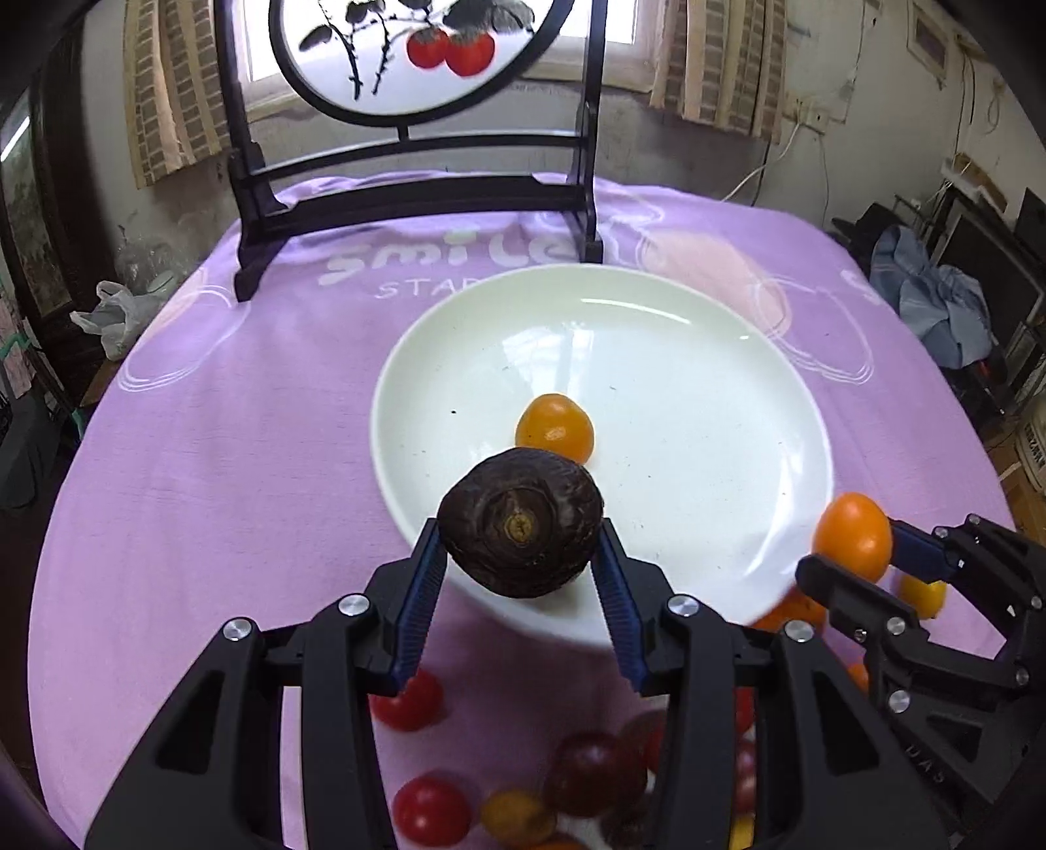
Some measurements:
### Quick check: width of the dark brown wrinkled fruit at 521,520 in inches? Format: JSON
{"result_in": 1.8}

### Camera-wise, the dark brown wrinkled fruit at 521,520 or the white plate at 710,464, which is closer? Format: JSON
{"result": "dark brown wrinkled fruit"}

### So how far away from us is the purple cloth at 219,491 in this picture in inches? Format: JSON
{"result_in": 7.4}

